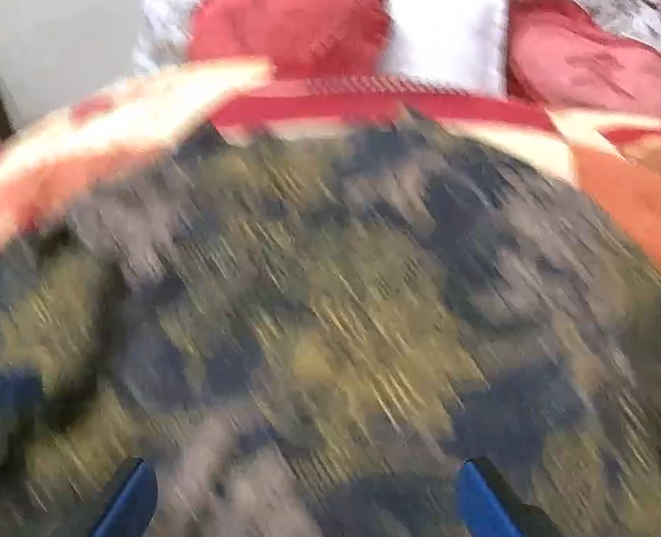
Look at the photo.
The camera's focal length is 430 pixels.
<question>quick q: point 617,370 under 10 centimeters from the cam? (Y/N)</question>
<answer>N</answer>
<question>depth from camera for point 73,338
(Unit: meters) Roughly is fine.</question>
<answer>About 0.22 meters.</answer>
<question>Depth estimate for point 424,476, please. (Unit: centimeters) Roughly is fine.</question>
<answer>Estimated at 15 centimeters.</answer>
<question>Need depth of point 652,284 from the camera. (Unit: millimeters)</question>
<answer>It's roughly 214 millimeters from the lens.</answer>
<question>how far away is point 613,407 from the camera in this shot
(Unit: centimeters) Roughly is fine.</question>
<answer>About 17 centimeters from the camera.</answer>
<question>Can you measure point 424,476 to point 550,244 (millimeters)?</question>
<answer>The distance is about 140 millimeters.</answer>
